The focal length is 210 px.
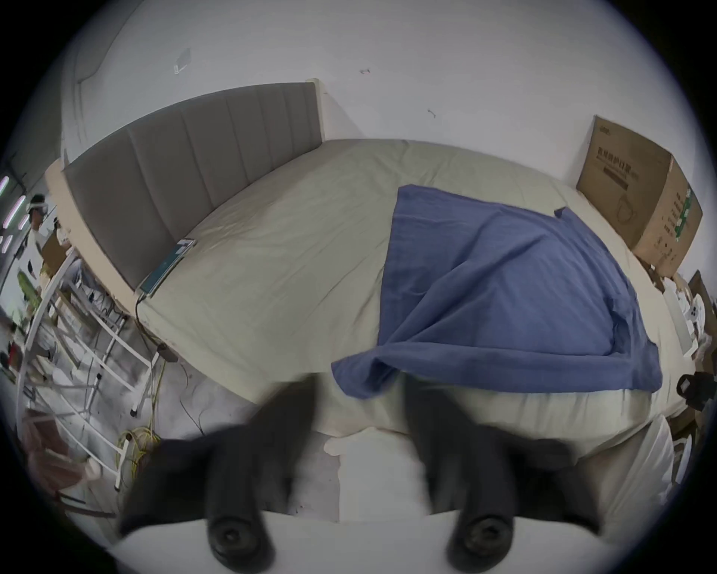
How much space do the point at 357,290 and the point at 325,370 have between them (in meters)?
0.11

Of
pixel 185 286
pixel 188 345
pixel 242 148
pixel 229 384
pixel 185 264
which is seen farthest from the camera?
pixel 242 148

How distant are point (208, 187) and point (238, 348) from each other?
1.687 ft

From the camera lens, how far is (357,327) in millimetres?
234

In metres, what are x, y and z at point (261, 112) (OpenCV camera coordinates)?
(-0.342, -0.615, 0.524)

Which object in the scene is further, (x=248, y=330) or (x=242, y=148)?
(x=242, y=148)

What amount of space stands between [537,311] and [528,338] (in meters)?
0.06

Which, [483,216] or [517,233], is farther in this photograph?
[483,216]

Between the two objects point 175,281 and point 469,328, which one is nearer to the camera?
point 469,328

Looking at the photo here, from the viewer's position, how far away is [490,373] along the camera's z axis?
0.527 ft

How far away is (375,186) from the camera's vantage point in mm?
484

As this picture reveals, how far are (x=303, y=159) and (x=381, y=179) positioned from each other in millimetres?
425

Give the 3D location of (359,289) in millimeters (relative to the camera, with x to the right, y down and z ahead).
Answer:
(1, 1, 271)

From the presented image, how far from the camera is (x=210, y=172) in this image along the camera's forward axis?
44.9 centimetres

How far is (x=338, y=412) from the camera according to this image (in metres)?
0.18

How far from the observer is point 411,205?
1.356 feet

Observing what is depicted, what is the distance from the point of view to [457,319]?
228 millimetres

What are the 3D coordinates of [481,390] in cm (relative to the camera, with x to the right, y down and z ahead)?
(12.0, 10.0, 17.0)

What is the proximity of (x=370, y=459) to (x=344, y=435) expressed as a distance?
0.03 metres

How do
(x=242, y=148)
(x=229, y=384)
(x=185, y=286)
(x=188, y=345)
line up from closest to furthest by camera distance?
(x=229, y=384)
(x=188, y=345)
(x=185, y=286)
(x=242, y=148)

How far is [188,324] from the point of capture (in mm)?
243

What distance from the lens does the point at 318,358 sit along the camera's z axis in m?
0.21

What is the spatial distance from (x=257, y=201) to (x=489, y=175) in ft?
2.40
